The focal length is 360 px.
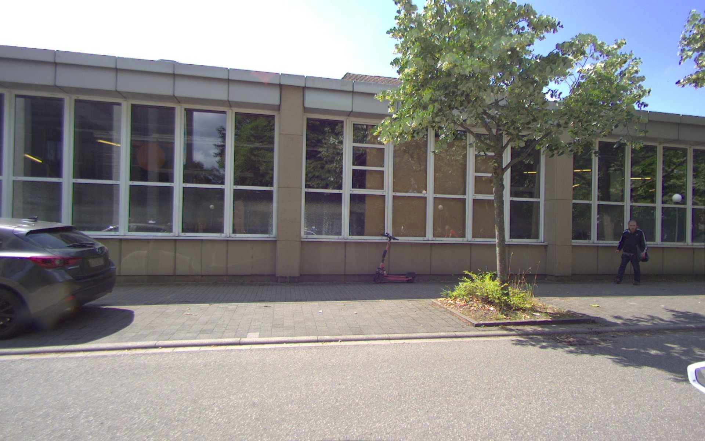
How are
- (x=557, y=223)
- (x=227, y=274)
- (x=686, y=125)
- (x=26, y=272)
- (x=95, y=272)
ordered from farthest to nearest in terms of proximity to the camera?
(x=686, y=125), (x=557, y=223), (x=227, y=274), (x=95, y=272), (x=26, y=272)

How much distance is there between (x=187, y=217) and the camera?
32.2 ft

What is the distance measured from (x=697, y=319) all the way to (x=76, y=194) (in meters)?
14.4

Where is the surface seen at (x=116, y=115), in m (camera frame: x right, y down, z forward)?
(-5.55, -2.42, 8.43)

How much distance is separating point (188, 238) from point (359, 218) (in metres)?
4.61

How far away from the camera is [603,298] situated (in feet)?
24.8

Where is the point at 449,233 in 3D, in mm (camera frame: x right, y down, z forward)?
(2659, 286, 10209)

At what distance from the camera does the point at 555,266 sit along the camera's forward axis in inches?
401

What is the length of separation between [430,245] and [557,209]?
3.82 m

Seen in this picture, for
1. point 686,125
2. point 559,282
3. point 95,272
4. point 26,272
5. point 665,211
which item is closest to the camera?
point 26,272

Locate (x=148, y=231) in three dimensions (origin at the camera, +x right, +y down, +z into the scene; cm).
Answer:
(-488, 19, 855)

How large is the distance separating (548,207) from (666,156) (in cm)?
727

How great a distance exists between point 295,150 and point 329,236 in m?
2.21

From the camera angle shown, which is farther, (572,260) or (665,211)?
(665,211)

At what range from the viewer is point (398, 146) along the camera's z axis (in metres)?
9.87

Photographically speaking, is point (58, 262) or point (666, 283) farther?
point (666, 283)

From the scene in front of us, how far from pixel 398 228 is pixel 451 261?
66.7 inches

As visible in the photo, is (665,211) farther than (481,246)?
Yes

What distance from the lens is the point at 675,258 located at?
11.5m

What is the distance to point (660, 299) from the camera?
7.68 metres

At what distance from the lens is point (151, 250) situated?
27.6ft

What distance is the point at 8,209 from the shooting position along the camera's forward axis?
8.70 metres

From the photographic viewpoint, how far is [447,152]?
33.5ft
